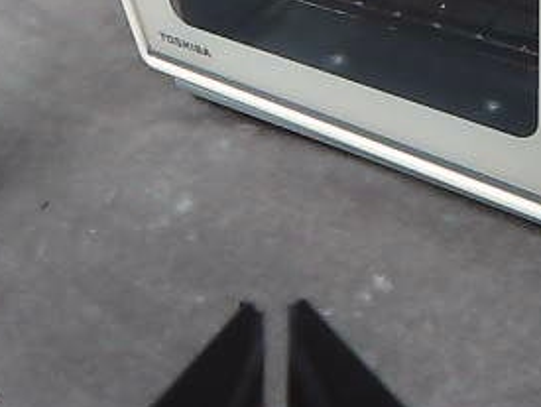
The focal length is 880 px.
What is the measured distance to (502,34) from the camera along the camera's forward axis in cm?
35.7

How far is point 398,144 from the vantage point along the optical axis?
44.9 cm

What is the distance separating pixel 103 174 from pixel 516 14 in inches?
10.74

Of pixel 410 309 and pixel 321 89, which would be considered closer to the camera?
pixel 410 309

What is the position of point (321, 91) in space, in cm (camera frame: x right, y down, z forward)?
(2.7, -5.9, 46.3)

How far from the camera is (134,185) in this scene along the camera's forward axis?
51.3 centimetres

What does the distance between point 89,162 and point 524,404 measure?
0.942ft

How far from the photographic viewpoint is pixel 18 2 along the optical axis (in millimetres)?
686

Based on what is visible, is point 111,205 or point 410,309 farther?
point 111,205

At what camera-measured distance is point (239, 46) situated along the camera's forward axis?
487mm

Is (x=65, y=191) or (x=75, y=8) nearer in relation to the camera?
(x=65, y=191)

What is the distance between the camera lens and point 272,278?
17.55 inches

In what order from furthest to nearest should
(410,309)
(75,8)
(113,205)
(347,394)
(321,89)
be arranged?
1. (75,8)
2. (113,205)
3. (321,89)
4. (410,309)
5. (347,394)

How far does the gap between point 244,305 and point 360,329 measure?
0.192 ft

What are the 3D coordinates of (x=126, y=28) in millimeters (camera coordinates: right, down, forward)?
(-104, -127, 632)

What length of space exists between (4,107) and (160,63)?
0.12 meters

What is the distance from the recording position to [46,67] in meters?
0.61

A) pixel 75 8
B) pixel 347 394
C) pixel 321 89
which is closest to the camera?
pixel 347 394

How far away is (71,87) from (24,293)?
177mm

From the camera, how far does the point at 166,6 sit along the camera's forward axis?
19.89 inches

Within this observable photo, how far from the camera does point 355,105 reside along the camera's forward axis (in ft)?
1.48

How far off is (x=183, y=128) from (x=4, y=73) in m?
0.16

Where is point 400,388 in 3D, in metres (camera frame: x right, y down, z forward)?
(0.056, 0.079, 0.391)
